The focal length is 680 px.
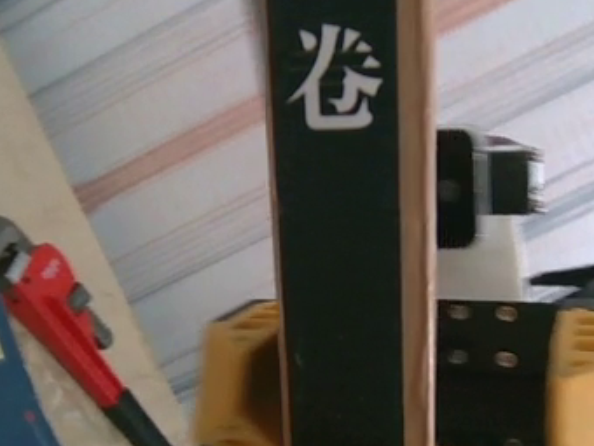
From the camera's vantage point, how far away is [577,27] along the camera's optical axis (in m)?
0.64

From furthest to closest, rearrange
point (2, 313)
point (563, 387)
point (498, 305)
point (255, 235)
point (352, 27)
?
point (255, 235), point (2, 313), point (498, 305), point (563, 387), point (352, 27)

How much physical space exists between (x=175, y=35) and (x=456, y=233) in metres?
0.54

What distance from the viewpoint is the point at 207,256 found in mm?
717

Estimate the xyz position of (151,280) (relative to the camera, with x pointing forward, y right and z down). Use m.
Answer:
(0.728, -0.151, 0.061)

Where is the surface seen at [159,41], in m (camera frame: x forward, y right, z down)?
(0.707, -0.138, -0.184)

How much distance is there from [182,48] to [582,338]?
0.60 meters

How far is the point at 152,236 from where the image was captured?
72.5 centimetres

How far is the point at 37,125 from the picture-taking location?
657 mm

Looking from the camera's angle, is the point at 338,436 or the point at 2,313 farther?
the point at 2,313

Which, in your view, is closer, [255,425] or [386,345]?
[386,345]

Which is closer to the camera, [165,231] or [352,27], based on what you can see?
[352,27]

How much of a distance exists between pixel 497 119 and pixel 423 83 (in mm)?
639

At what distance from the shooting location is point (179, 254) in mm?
722

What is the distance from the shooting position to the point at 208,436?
17.4 centimetres

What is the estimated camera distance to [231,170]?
0.70 meters

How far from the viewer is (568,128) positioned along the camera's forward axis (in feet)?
2.11

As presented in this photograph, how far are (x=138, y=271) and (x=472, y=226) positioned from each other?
1.807ft

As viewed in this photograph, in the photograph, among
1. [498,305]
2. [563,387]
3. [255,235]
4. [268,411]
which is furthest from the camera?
[255,235]

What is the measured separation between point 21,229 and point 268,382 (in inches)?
15.92

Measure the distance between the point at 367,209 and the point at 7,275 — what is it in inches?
18.67

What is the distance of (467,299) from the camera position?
0.22m

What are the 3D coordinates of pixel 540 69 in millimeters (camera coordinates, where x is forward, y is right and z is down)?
(643, 237, -149)
